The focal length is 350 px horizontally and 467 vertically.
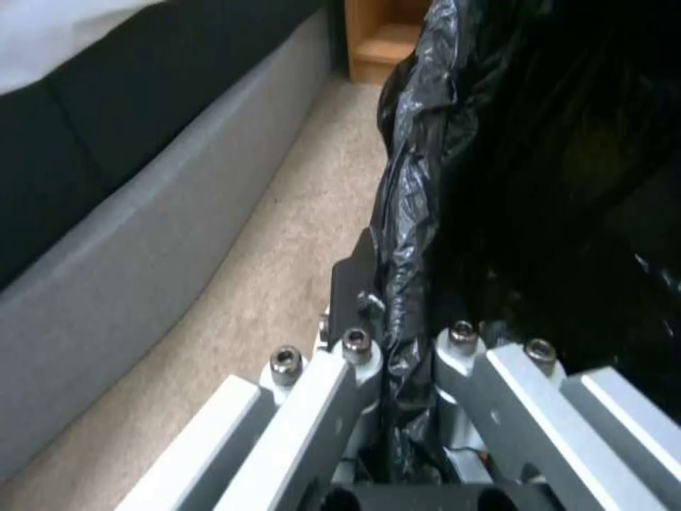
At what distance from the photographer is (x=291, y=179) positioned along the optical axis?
75.5 cm

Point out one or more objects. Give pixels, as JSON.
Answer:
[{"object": "black liner", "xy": [412, 234]}]

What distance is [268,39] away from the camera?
66.3 cm

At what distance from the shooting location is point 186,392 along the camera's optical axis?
1.593 feet

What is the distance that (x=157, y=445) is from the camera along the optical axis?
44.7 cm

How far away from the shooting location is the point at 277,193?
2.404 ft

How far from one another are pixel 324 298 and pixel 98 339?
315 mm

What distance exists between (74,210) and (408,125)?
454 millimetres

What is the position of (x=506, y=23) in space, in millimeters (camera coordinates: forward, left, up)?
(123, -59, 63)

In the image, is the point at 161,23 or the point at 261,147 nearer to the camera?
the point at 161,23

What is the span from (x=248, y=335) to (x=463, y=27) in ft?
1.56

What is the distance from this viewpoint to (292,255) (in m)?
0.62

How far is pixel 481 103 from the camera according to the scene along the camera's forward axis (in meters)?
0.12

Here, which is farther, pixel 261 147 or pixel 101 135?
pixel 261 147

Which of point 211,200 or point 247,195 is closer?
point 211,200

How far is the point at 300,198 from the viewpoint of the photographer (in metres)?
0.71

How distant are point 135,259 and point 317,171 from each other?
39.9 cm

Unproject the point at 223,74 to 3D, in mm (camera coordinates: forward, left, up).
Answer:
(571, 195, 227)
